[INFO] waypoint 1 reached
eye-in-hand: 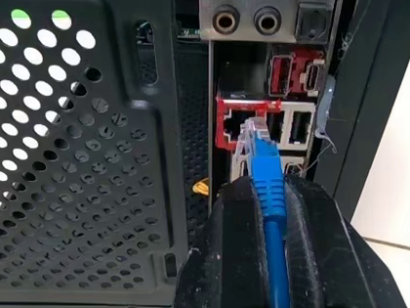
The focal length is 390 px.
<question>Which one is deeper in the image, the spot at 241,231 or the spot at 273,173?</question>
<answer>The spot at 273,173.</answer>
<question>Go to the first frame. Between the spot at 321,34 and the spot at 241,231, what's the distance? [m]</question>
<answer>Approx. 0.065 metres.</answer>
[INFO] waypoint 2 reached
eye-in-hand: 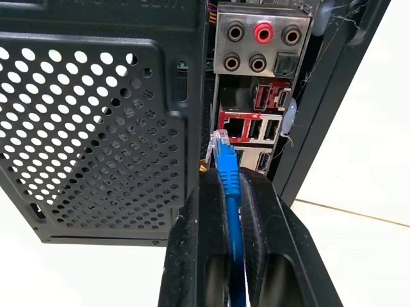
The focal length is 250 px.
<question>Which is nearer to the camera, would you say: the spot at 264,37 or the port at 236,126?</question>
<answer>The spot at 264,37.</answer>
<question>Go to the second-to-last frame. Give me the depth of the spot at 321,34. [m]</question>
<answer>Approx. 0.106 metres.</answer>
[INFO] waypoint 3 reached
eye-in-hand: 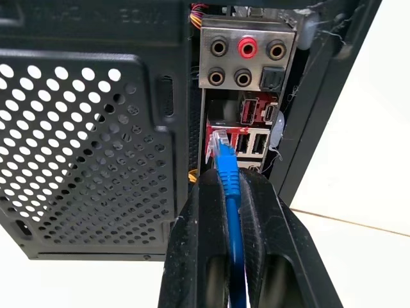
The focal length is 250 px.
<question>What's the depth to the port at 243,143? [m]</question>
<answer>Approx. 0.136 metres.</answer>
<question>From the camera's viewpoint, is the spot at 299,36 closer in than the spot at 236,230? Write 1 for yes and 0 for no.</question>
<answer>0</answer>
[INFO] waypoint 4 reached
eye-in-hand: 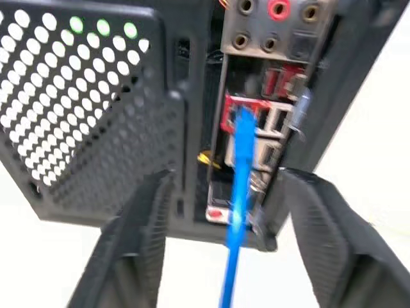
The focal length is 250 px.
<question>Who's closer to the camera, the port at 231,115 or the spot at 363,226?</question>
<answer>The spot at 363,226.</answer>
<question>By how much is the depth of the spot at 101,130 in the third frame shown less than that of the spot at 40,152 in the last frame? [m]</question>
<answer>0.026 metres.</answer>
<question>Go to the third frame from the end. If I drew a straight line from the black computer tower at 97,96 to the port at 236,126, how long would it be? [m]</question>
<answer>Approx. 0.072 metres.</answer>
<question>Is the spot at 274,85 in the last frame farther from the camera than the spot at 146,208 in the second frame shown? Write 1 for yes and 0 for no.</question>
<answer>0</answer>
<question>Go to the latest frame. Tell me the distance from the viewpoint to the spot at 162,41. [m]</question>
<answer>Approx. 0.101 metres.</answer>
